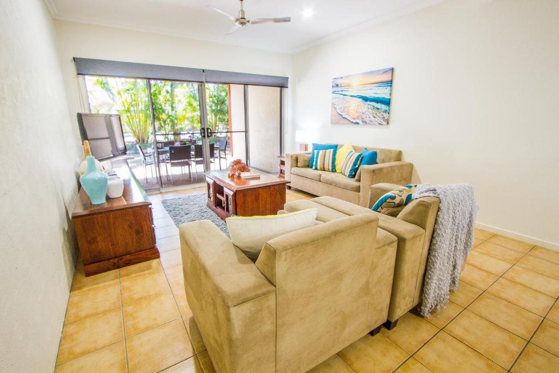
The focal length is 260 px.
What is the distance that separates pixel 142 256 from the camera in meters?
2.46

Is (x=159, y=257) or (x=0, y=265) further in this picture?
(x=159, y=257)

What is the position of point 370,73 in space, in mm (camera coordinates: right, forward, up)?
(1416, 4055, 1752)

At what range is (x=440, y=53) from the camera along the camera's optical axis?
322cm

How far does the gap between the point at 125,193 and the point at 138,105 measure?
241 cm

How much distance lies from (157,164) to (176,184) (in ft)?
1.76

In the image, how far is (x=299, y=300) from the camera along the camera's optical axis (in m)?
1.12

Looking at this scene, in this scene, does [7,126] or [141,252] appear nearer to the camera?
[7,126]

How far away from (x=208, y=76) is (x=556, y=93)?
4685mm

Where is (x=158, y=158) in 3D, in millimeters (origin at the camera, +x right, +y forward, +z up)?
(-2176, 4684, 511)

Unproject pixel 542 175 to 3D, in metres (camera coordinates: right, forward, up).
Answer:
(2.62, 2.59, 0.11)

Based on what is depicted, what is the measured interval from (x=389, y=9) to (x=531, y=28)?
1.63 metres

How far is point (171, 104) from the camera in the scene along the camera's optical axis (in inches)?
185

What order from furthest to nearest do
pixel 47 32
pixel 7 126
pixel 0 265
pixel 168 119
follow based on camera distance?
pixel 168 119, pixel 47 32, pixel 7 126, pixel 0 265

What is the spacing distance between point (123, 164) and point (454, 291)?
17.2ft

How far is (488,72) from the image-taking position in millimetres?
2824

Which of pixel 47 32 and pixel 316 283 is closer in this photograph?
pixel 316 283

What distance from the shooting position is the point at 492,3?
2719 millimetres

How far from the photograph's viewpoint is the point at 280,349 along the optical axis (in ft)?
3.70

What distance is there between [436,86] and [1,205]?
4103 mm

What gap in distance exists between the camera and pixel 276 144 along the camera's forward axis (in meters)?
6.26

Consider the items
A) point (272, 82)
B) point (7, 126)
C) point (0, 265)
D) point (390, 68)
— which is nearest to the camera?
point (0, 265)

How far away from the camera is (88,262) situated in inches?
87.5
